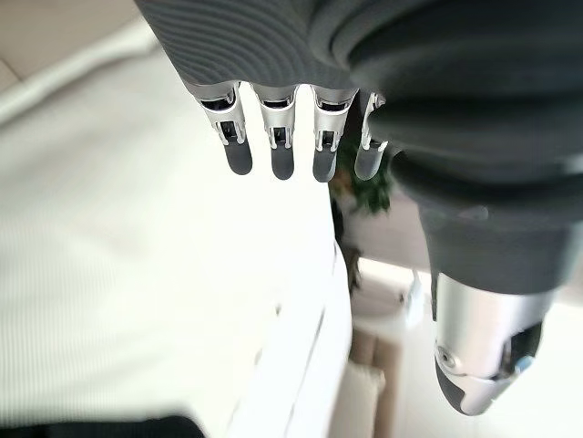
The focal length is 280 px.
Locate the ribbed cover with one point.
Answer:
(274, 36)

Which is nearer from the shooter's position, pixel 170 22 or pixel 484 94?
pixel 484 94

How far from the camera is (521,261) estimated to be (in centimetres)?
6.2

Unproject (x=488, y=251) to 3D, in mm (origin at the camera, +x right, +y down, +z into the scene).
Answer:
(42, 4, 63)

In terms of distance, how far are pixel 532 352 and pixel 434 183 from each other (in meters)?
0.054

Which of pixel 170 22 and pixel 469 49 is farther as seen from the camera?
pixel 170 22

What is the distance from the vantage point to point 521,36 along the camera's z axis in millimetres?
41

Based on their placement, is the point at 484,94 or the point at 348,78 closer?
the point at 484,94

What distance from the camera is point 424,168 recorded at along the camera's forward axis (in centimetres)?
6.4

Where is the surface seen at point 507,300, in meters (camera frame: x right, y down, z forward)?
(0.049, 0.015, 0.067)

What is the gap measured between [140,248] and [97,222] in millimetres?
42

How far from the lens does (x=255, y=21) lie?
0.063m

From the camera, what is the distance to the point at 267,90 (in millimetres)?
129

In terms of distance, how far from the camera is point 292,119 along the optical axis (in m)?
0.156

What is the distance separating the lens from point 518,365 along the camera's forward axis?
7.6 cm

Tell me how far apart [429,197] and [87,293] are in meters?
0.252

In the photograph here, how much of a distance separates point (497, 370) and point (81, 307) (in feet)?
0.852

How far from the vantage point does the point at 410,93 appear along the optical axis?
56 millimetres
